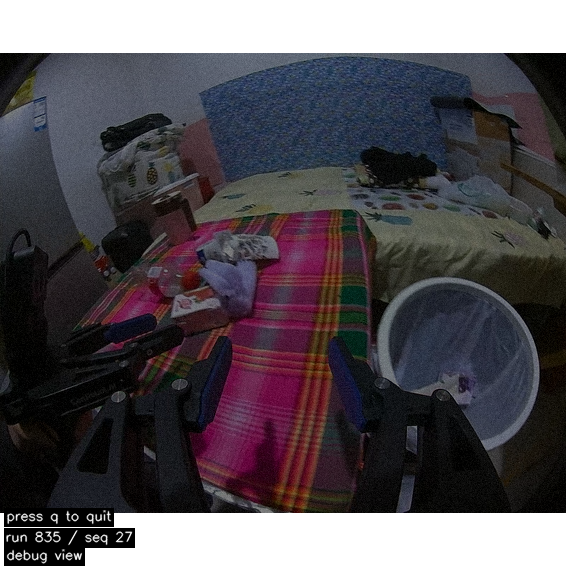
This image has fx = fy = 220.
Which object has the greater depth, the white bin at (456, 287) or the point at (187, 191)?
point at (187, 191)

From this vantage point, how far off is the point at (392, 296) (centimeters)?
57

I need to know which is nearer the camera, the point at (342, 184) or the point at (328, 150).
point at (342, 184)

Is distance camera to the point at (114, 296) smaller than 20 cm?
No.

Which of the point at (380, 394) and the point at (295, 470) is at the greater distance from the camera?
point at (295, 470)

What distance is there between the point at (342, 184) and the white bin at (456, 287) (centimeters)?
93

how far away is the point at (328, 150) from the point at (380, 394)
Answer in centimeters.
148

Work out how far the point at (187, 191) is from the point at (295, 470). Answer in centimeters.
134

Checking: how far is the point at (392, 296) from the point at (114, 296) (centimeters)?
73

